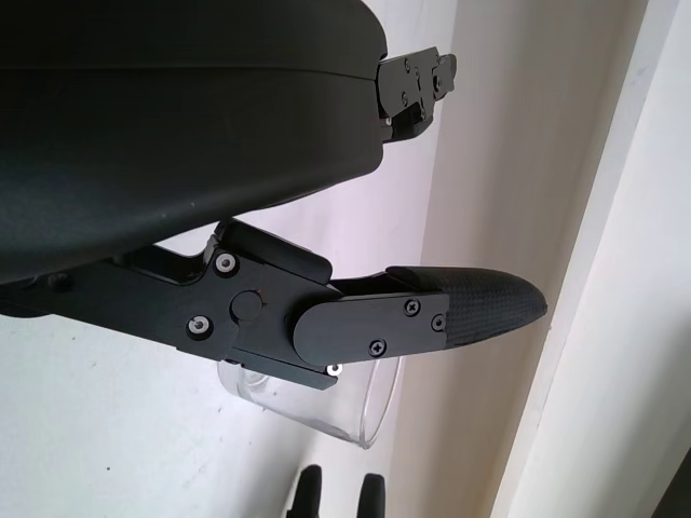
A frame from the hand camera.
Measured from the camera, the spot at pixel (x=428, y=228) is 64 cm away.
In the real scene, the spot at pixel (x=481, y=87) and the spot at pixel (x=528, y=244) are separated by 22 cm, point to point.
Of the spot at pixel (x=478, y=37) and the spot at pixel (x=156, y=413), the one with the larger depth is the spot at pixel (x=478, y=37).
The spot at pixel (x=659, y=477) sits 63 cm from the camera.
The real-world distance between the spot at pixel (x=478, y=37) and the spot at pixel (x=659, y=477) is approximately 68 cm.
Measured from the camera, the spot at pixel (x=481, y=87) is 55 cm away.
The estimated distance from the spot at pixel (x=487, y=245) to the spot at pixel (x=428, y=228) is 9 cm.
